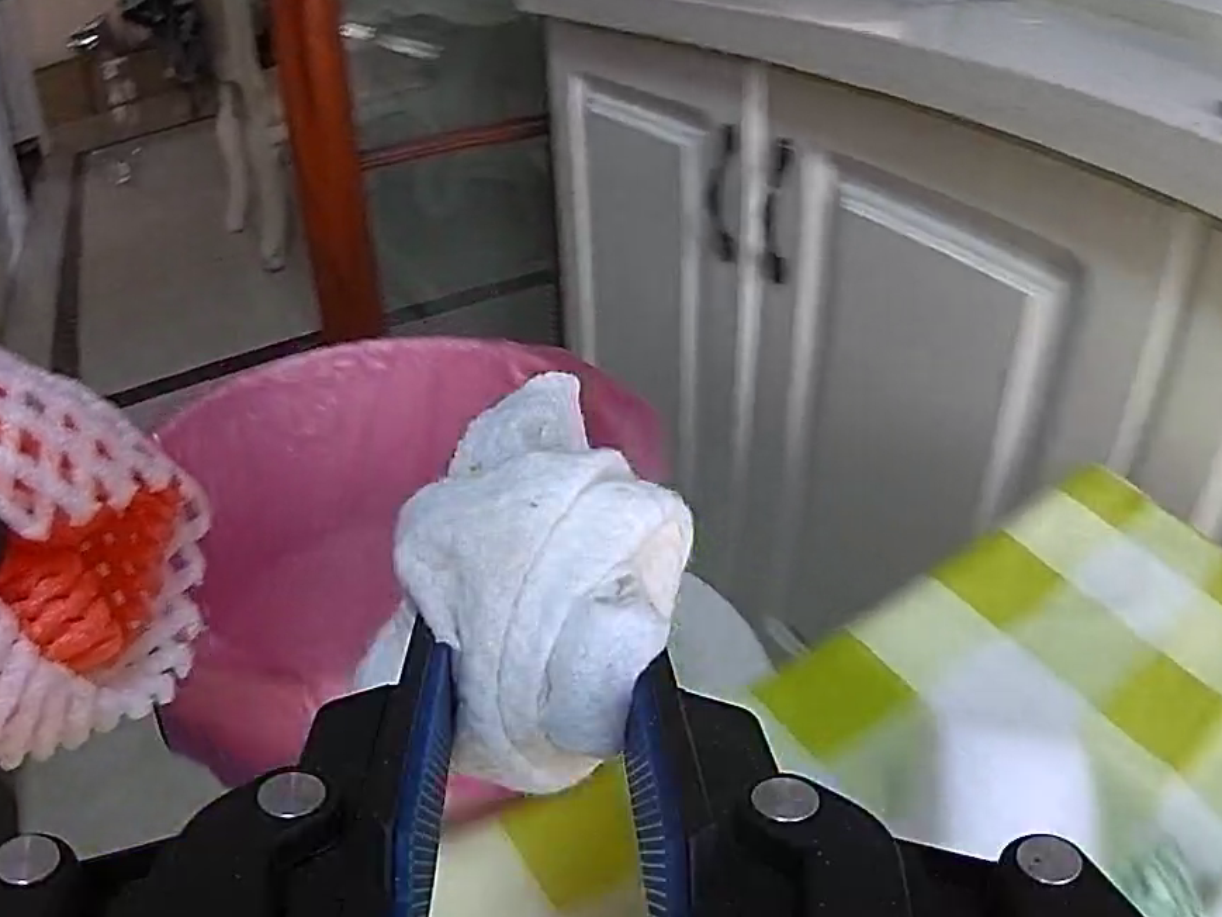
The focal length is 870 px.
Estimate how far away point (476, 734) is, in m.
0.112
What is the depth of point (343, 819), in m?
0.077
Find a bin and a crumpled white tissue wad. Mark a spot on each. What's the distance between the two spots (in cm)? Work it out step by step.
Bin: pixel (357, 450), depth ≈ 47.4 cm
Crumpled white tissue wad: pixel (554, 605), depth ≈ 11.3 cm
Difference in the image plane ≈ 9.9 cm
Depth difference = 47.4 − 11.3 = 36.1 cm
Total distance = √(difference in the image plane² + depth difference²) = √(9.9² + 36.1²) = 37.4 cm
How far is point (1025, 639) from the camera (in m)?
0.338
